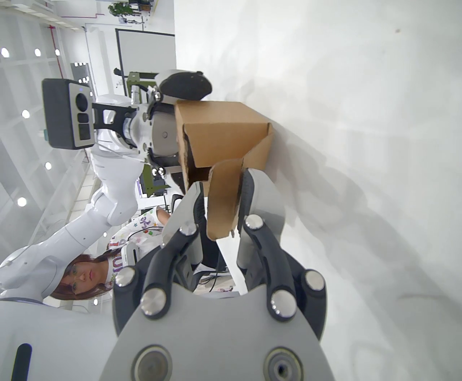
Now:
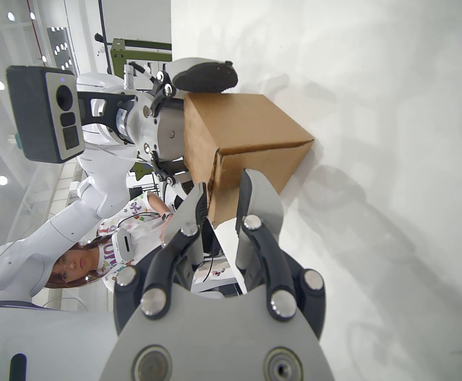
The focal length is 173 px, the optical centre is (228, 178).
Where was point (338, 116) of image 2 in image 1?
[287, 105]
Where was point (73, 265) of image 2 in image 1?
[82, 277]
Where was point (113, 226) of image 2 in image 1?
[123, 240]
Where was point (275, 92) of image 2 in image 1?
[246, 96]
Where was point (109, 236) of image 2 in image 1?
[119, 249]
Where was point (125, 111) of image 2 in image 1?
[129, 119]
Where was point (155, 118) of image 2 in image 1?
[150, 120]
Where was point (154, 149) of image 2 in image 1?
[150, 146]
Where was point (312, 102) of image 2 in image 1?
[270, 98]
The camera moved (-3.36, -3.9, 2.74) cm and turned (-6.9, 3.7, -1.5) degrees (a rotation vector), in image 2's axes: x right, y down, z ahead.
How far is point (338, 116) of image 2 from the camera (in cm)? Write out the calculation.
Match in image 1: (287, 105)
Lens distortion: small
Corrected for the turn = (287, 105) rotated by (6.9, -3.7, 1.5) degrees = (280, 82)
Disparity in x = 280 - 338 = -58 px
Pixels from centre = 280 - 228 = 52 px
Depth = (focal length * move right - pixels from centre * move ahead) / disparity = (173 * (-3.36) - 52 * 2.74) / (-58) = (-581.28 - 142.48) / (-58) = -723.76 / (-58) = 12.5 cm
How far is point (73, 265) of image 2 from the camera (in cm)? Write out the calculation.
Match in image 1: (82, 277)
Lens distortion: too large to triangulate
Depth by eye: about 67.1 cm
